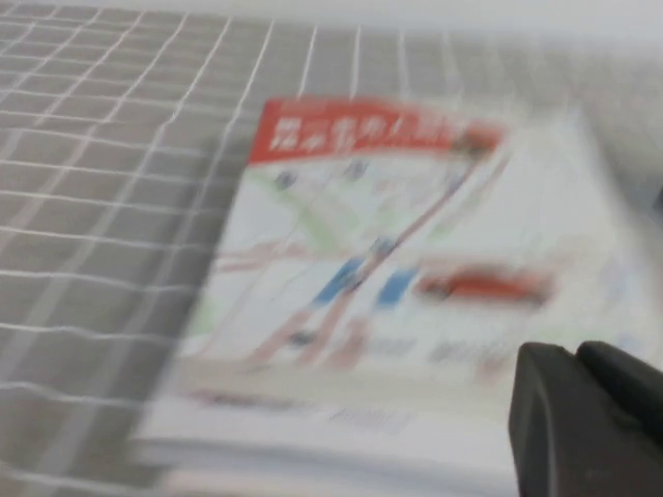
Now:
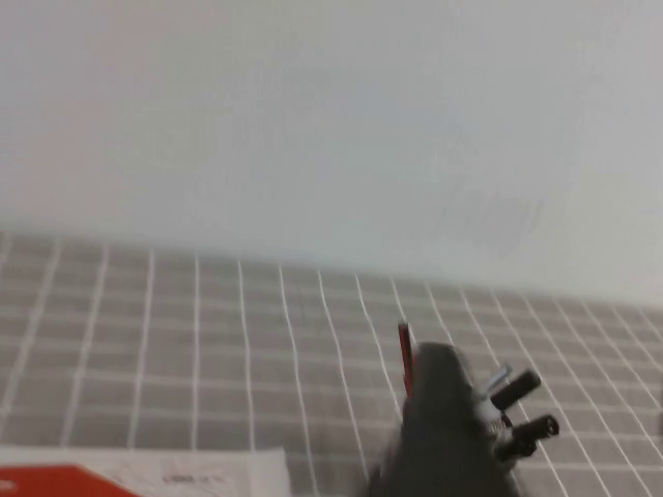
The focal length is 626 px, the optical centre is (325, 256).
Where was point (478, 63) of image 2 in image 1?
out of view
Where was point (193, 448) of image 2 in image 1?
[461, 151]
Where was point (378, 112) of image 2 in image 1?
out of view
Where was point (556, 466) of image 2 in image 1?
out of view
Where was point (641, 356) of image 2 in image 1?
out of view
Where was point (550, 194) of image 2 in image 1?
out of view
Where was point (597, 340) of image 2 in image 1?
out of view
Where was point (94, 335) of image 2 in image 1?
[355, 90]
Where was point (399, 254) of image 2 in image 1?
[655, 54]
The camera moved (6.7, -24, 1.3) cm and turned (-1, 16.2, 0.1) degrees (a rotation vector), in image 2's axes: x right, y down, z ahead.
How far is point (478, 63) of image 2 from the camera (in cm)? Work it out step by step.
In image 1: out of view, so can't triangulate
Estimated depth ≈ 64.6 cm
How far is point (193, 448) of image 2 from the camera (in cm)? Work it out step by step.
In image 1: (461, 151)
Lens distortion: small
Corrected for the turn = (461, 151) rotated by (1, -16.2, -0.1) degrees = (282, 142)
Shift in y = 142 − 448 = -306 px
Pixels from centre = 142 − 256 = -114 px
Depth = (focal length × move down − pixels from centre × move ahead) / shift = (626 × (-24) − (-114) × 1.3) / (-306) = (-15024 − (-148.2)) / (-306) = -14875.8 / (-306) = 48.6 cm
